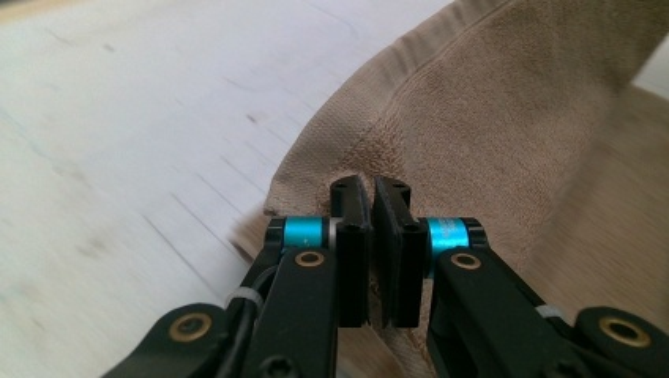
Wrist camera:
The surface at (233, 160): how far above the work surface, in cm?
0.0
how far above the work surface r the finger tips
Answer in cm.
7.9
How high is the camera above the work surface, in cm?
17.4
